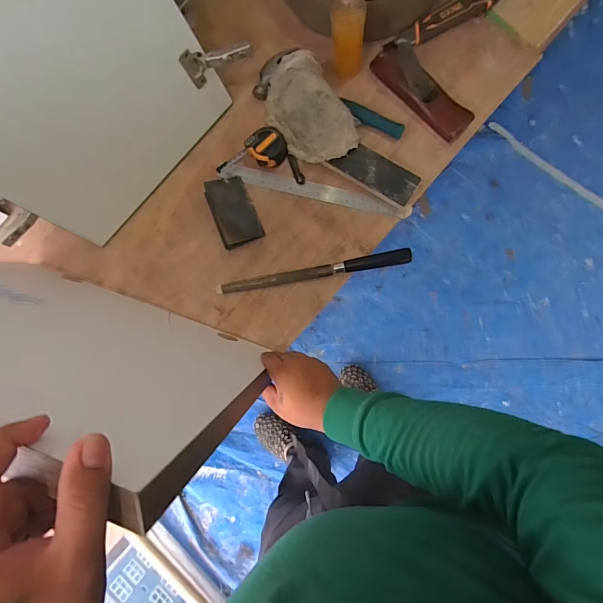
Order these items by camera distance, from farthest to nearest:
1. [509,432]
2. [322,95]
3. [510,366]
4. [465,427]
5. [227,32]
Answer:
1. [510,366]
2. [227,32]
3. [322,95]
4. [465,427]
5. [509,432]

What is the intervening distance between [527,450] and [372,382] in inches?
36.54

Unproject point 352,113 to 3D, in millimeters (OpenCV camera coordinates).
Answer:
(85, -316, 651)

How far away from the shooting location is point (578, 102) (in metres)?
1.29

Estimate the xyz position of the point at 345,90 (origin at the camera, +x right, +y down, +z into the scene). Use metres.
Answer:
(0.077, -0.368, 0.676)

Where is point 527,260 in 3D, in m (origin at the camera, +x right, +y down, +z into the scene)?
(0.727, -0.130, 1.247)

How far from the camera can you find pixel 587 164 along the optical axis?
1.25 meters

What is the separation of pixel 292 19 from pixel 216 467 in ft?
3.96

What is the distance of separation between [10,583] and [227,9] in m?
0.85

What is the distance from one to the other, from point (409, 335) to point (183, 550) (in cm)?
98.5

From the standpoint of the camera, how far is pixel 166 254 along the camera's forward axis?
67.6 centimetres

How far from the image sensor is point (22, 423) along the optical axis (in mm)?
216

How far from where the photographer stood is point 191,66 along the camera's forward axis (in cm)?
58.4

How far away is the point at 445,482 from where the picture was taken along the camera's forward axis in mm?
348

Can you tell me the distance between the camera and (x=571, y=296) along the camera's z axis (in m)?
1.22

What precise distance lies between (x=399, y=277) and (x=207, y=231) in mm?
756

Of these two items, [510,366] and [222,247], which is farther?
[510,366]

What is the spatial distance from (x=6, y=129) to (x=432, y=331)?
113.6cm

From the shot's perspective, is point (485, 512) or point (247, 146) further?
point (247, 146)

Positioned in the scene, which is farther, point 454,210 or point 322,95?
point 454,210

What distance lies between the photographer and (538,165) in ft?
4.15

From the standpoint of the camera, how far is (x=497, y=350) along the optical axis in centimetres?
120.9

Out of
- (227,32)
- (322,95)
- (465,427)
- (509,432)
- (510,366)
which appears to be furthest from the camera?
(510,366)
